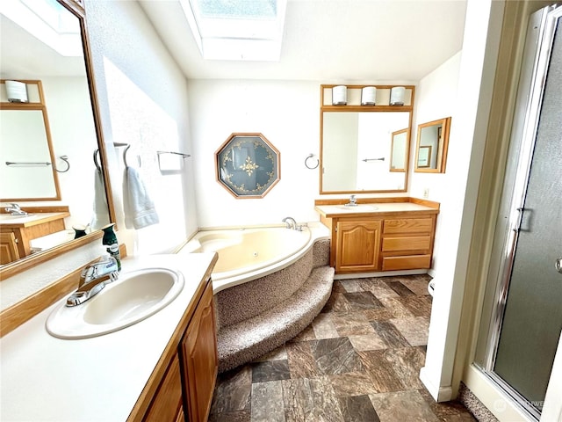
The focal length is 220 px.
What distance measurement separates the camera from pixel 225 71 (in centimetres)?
241

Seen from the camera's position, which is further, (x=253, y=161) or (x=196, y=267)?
(x=253, y=161)

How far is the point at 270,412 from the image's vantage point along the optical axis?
4.04ft

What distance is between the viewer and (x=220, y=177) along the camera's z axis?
281cm

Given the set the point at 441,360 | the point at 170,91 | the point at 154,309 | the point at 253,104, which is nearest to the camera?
the point at 154,309

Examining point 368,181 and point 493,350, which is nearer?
point 493,350

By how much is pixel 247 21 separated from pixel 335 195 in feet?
6.75

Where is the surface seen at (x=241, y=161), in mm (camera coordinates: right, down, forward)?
(-495, -628, 2783)

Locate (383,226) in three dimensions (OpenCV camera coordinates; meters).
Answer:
(1.17, 0.18, 2.51)

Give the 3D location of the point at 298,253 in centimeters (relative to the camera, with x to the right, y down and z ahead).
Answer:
(16, 40, 206)

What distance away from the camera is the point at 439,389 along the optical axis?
1.25 metres

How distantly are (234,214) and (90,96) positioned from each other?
1.96 meters

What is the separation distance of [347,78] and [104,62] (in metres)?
2.43

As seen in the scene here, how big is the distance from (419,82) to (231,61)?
230 centimetres

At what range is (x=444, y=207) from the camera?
3.76 ft

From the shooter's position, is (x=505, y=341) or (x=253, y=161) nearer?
(x=505, y=341)

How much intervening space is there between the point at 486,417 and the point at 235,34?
3.19 metres

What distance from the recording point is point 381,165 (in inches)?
116

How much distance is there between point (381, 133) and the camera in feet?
9.38

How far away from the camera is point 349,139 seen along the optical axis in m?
2.85

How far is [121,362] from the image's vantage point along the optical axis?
1.91 ft

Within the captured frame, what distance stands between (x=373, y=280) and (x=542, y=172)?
1.99 metres

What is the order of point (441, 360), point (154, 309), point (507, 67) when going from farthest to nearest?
point (441, 360) → point (507, 67) → point (154, 309)
